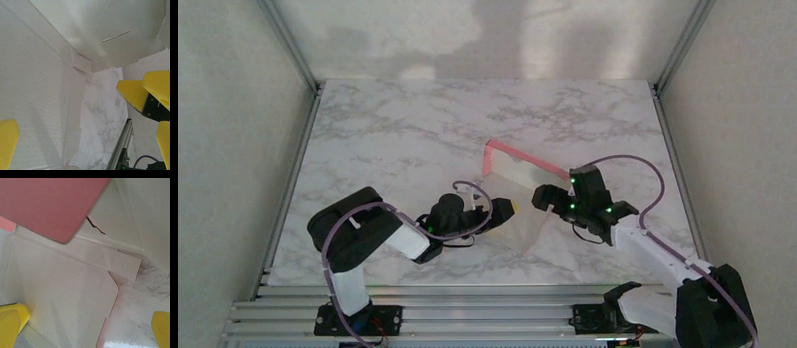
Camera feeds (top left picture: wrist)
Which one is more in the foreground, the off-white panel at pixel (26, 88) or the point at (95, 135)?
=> the off-white panel at pixel (26, 88)
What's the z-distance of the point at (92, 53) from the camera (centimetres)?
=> 23.6 centimetres
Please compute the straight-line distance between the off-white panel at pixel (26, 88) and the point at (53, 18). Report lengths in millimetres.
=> 93 millimetres
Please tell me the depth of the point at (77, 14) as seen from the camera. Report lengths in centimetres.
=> 16.1 centimetres
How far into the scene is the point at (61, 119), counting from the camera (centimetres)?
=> 17.1 centimetres
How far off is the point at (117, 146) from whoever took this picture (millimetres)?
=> 392 millimetres
